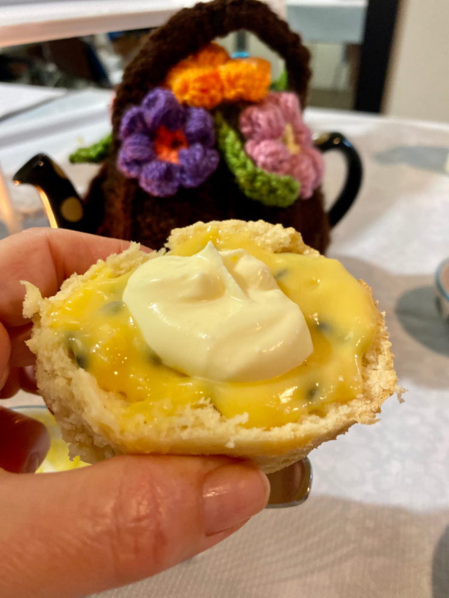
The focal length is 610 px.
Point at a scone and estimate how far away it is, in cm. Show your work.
Position in the image: (212, 348)
Opposite edges: (33, 351), (389, 342)
Apparent size = √((389 − 33)² + (351 − 342)²) = 356 px
True size ≈ 6.6 cm
Distance = focal length × true size / apparent size = 610 × 6.6 / 356 = 11.3 cm
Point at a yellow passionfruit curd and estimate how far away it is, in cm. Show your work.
Position in the image: (263, 399)
Opposite edges: (67, 346), (373, 336)
Apparent size = √((373 − 67)² + (346 − 336)²) = 306 px
True size ≈ 5.7 cm
Distance = focal length × true size / apparent size = 610 × 5.7 / 306 = 11.4 cm
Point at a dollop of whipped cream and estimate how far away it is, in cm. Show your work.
Position in the image: (217, 315)
Opposite edges: (127, 284), (312, 349)
Apparent size = √((312 − 127)² + (349 − 284)²) = 196 px
True size ≈ 3.6 cm
Distance = focal length × true size / apparent size = 610 × 3.6 / 196 = 11.2 cm
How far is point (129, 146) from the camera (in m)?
0.162
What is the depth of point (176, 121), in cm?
16.3
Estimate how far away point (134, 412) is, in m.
0.106
